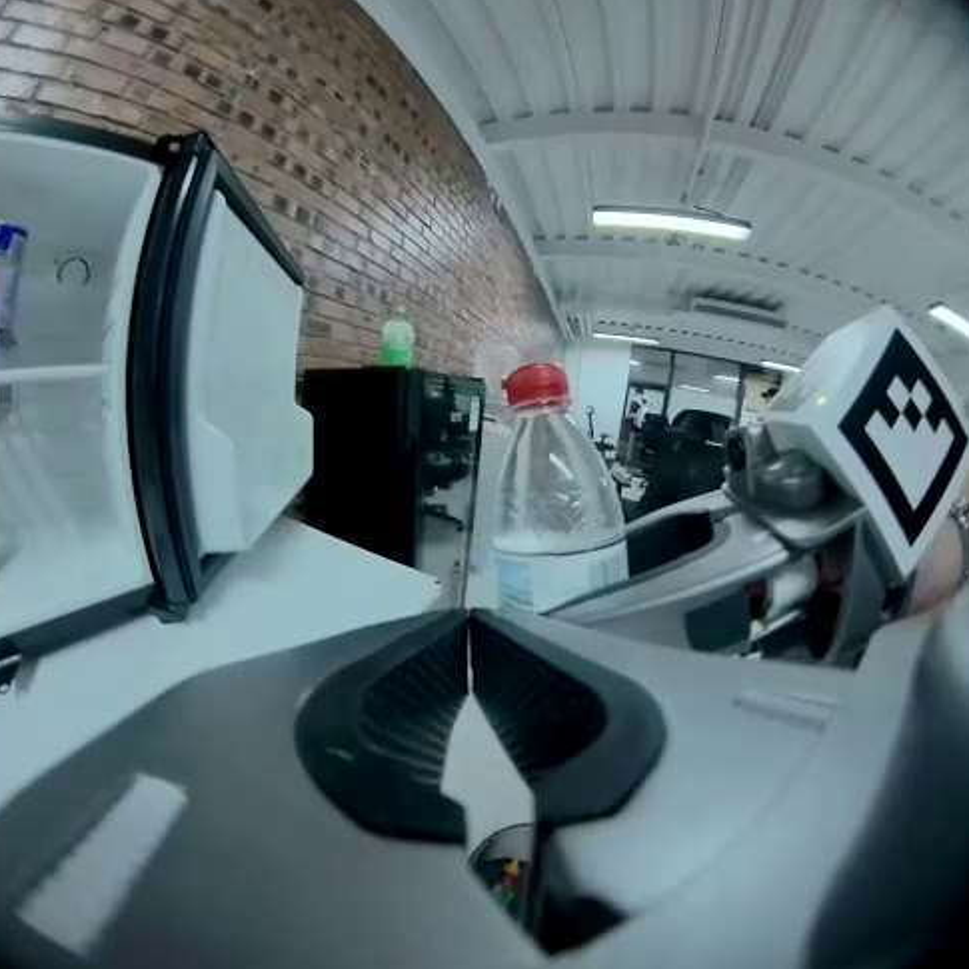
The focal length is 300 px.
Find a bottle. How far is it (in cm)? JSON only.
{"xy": [562, 528], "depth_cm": 11.6}
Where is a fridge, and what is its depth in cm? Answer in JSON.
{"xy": [398, 432], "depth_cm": 65.1}
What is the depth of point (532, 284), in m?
2.746
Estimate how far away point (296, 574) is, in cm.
36.6
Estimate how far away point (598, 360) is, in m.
4.861
